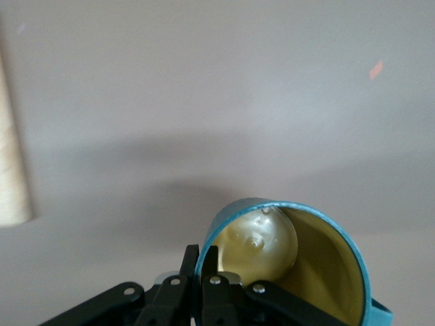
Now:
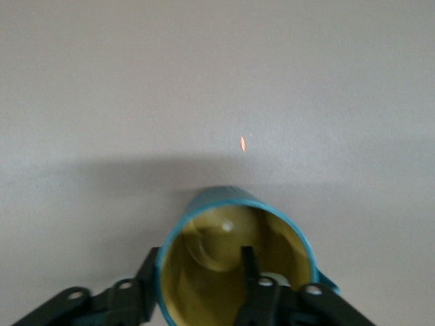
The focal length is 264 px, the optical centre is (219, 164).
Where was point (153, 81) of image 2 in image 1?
[307, 19]
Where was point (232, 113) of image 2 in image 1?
[373, 41]
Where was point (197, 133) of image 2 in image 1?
[344, 60]
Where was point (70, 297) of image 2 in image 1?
on the gripper
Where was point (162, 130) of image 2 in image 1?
[315, 60]
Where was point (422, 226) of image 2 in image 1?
out of view
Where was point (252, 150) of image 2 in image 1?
[388, 71]
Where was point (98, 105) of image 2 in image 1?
[263, 43]
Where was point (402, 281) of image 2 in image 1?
out of view
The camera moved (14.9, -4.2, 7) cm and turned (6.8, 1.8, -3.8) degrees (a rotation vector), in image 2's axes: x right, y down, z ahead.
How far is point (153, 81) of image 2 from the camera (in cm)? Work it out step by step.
Match in image 1: (307, 19)
Lens distortion: small
Without the rotation = (307, 19) rotated by (-6.8, -1.8, 3.8) degrees = (301, 64)
Disparity in x = 301 − 153 = 148 px
Pixels from centre = 301 − 219 = 82 px
Depth = (focal length × move right − pixels from centre × move ahead) ÷ disparity = (264 × 14.9 − 82 × 7) ÷ 148 = (3933.6 − 574) ÷ 148 = 3359.6 ÷ 148 = 22.7 cm
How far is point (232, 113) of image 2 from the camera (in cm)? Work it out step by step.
Match in image 1: (373, 41)
Lens distortion: small
Without the rotation = (373, 41) rotated by (-6.8, -1.8, 3.8) degrees = (362, 88)
Disparity in x = 362 − 232 = 130 px
Pixels from centre = 362 − 219 = 143 px
Depth = (focal length × move right − pixels from centre × move ahead) ÷ disparity = (264 × 14.9 − 143 × 7) ÷ 130 = (3933.6 − 1001) ÷ 130 = 2932.6 ÷ 130 = 22.6 cm
